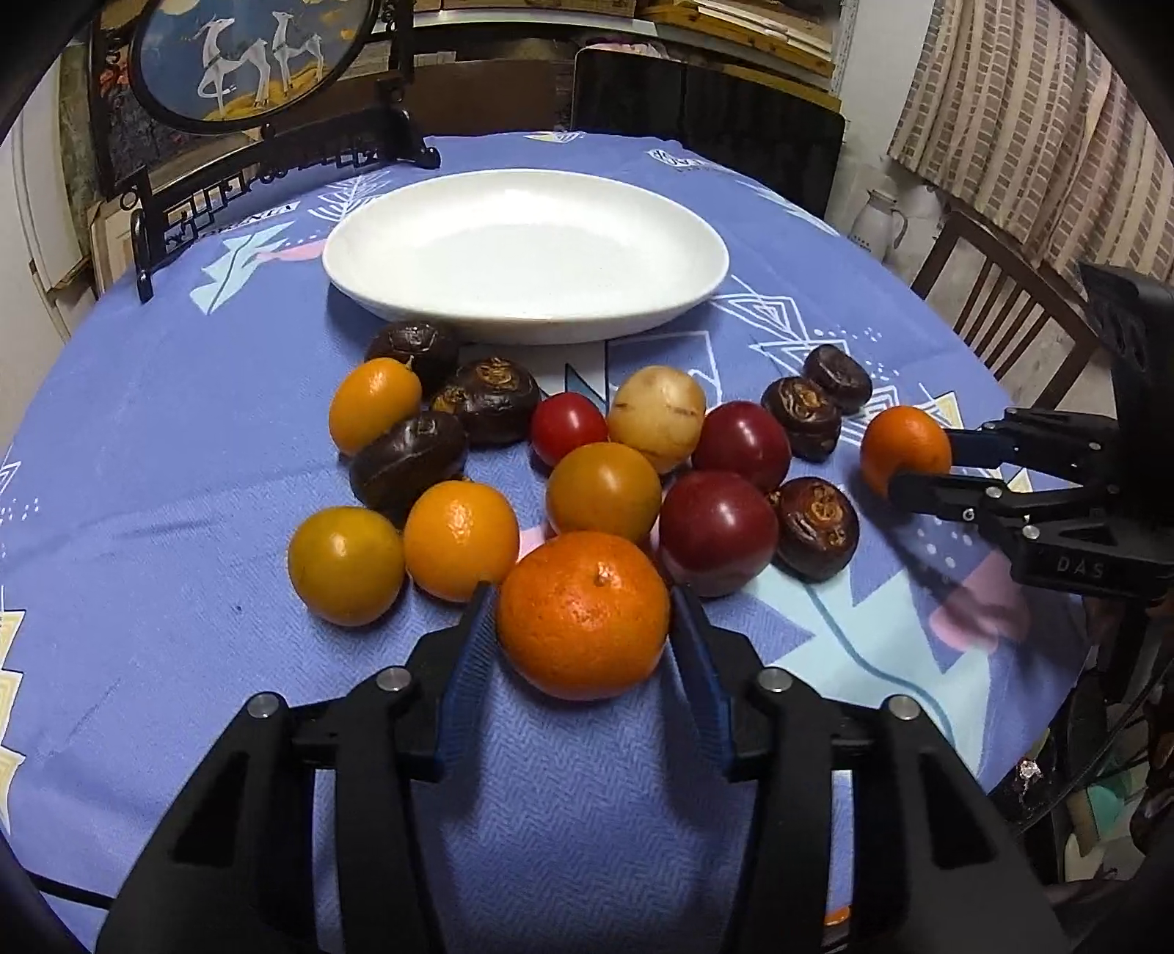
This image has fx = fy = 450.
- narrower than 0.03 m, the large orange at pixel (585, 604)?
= no
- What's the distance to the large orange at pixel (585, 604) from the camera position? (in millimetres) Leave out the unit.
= 100
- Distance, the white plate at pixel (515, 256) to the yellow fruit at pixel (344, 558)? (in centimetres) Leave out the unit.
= 23.0
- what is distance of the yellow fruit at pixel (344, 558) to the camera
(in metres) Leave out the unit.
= 0.109
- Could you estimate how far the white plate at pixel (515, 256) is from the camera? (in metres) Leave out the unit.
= 0.266
